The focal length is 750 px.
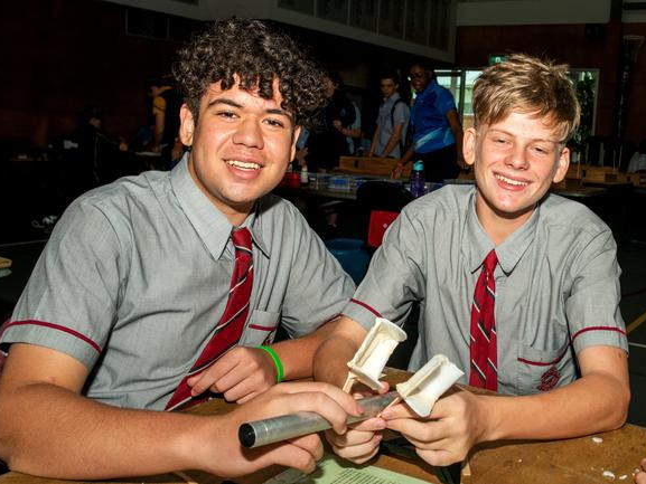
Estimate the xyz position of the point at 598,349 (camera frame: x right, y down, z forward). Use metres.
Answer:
(0.54, 0.21, 1.48)

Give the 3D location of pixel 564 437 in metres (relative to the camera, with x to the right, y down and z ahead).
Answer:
(0.40, 0.33, 1.26)

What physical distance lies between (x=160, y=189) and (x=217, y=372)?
40cm

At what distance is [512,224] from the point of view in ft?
5.88

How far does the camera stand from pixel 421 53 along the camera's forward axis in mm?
15728

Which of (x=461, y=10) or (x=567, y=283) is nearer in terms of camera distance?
(x=567, y=283)

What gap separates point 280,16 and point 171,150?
4.68m

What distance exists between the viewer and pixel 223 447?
97 cm

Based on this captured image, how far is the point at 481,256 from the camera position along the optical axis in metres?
1.75

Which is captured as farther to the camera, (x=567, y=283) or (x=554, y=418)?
(x=567, y=283)

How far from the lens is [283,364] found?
60.5 inches

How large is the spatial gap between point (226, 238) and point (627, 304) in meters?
5.07

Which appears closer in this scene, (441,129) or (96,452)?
(96,452)

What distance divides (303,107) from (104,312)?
617 millimetres

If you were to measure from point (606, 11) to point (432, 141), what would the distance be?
33.3 ft

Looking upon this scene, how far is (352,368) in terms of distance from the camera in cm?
103

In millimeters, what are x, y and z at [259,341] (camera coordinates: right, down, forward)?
(-140, 219, 1650)

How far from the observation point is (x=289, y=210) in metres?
1.78

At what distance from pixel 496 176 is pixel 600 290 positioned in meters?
0.36

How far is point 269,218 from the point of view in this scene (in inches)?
66.7

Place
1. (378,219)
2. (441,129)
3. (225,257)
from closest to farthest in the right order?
(225,257), (378,219), (441,129)

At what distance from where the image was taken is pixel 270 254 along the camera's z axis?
5.41 ft

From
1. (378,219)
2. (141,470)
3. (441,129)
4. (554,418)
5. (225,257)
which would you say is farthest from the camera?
(441,129)
